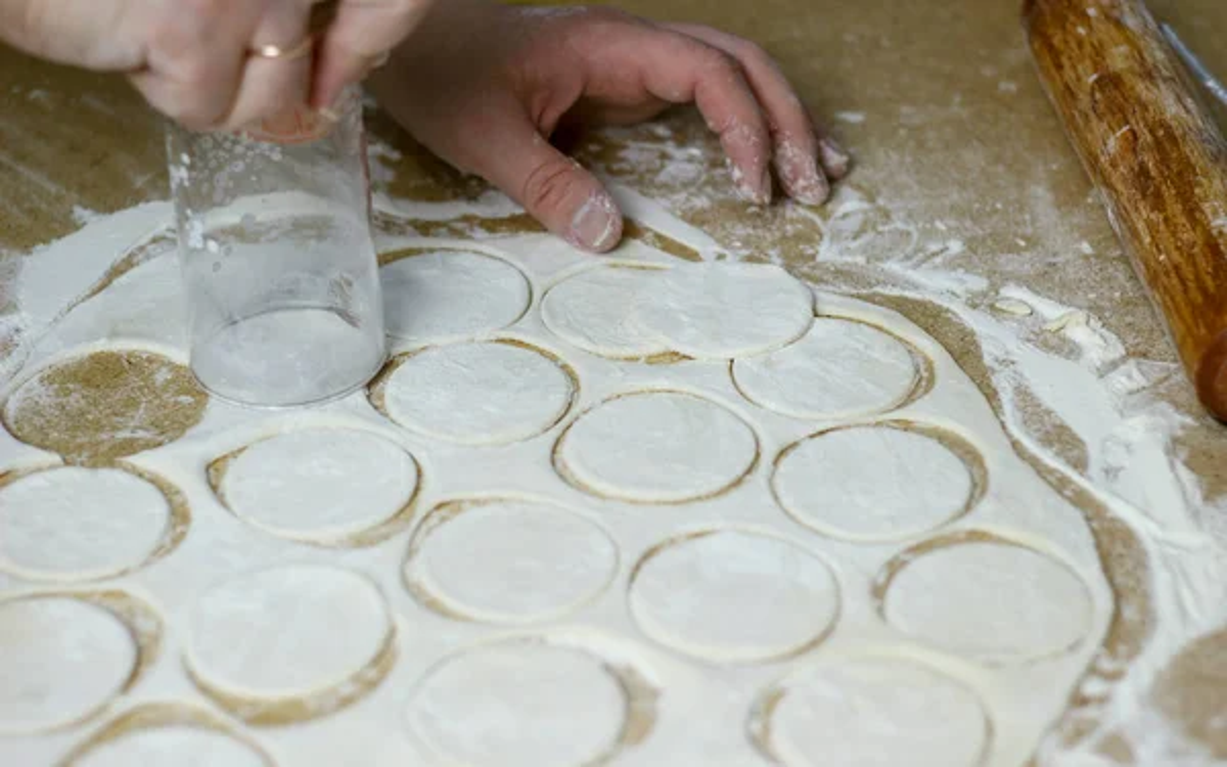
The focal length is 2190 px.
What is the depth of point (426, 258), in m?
0.84
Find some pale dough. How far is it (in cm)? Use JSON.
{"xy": [990, 602], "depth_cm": 67.5}
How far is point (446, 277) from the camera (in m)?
0.83
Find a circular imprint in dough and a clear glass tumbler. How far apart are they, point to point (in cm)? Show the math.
Circular imprint in dough: at (510, 561), depth ≈ 69.0 cm
Clear glass tumbler: at (279, 258), depth ≈ 78.7 cm
Offset in the image plane ≈ 13.4 cm
Depth offset = 78.7 − 69.0 = 9.7 cm
Distance = √(offset in the image plane² + depth offset²) = √(13.4² + 9.7²) = 16.5 cm
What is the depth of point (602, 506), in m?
0.71
